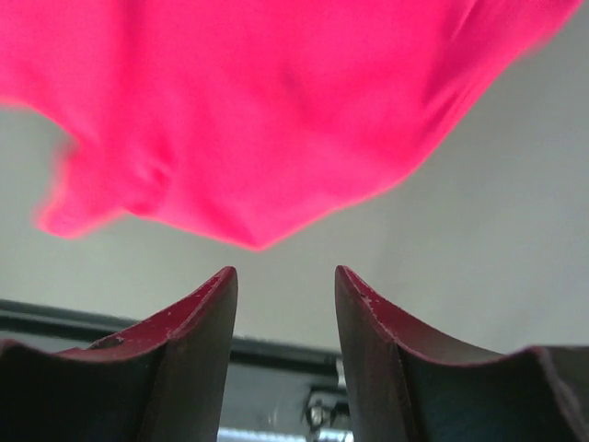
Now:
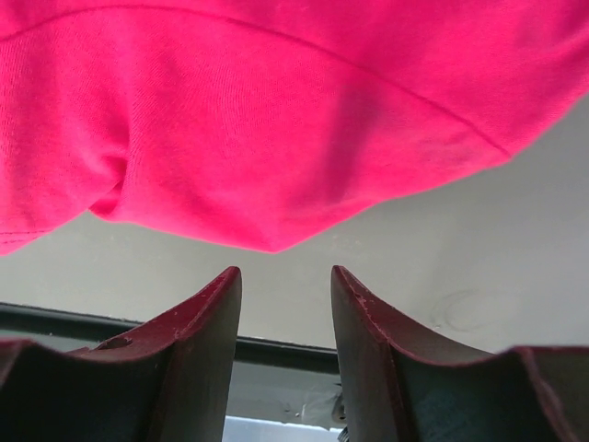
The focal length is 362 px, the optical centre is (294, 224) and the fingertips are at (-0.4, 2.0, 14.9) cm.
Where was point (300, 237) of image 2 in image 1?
[280, 234]
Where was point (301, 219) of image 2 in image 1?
[280, 219]
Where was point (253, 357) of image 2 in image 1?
[232, 357]
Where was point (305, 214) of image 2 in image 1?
[283, 215]
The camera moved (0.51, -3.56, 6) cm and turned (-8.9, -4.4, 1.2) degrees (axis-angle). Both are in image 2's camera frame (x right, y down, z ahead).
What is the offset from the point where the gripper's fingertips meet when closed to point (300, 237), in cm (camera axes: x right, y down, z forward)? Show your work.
Match in image 1: (280, 234)
Lens distortion: small
Corrected for the turn = (280, 234) rotated by (8.9, 4.4, -1.2) degrees = (307, 177)
Disparity in y = 177 − 237 = -60 px
Pixels from centre = 177 − 224 = -47 px
Depth = (focal length × move down − pixels from centre × move ahead) ÷ disparity = (362 × (-3.56) − (-47) × 6) ÷ (-60) = (-1288.72 − (-282)) ÷ (-60) = -1006.72 ÷ (-60) = 16.8 cm
Right of the camera = (x − centre x) × depth ÷ focal length = (300 − 294) × 16.8 ÷ 362 = 0.3 cm
Down from the camera = (y − centre y) × depth ÷ focal length = (237 − 224) × 16.8 ÷ 362 = 0.6 cm
From the fingertips = (right, down, depth) − fingertips = (0.3, 0.6, 16.8) − (-0.4, 2.0, 14.9) = (0.7, -1.4, 1.9) cm
Between the fingers? no
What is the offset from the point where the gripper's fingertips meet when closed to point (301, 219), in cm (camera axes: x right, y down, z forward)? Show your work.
Match in image 1: (280, 219)
Lens distortion: small
Corrected for the turn = (280, 219) rotated by (8.9, 4.4, -1.2) degrees = (307, 162)
Disparity in y = 162 − 219 = -57 px
Pixels from centre = 162 − 224 = -62 px
Depth = (focal length × move down − pixels from centre × move ahead) ÷ disparity = (362 × (-3.56) − (-62) × 6) ÷ (-57) = (-1288.72 − (-372)) ÷ (-57) = -916.72 ÷ (-57) = 16.1 cm
Right of the camera = (x − centre x) × depth ÷ focal length = (301 − 294) × 16.1 ÷ 362 = 0.3 cm
Down from the camera = (y − centre y) × depth ÷ focal length = (219 − 224) × 16.1 ÷ 362 = -0.2 cm
From the fingertips = (right, down, depth) − fingertips = (0.3, -0.2, 16.1) − (-0.4, 2.0, 14.9) = (0.7, -2.2, 1.2) cm
Between the fingers? no
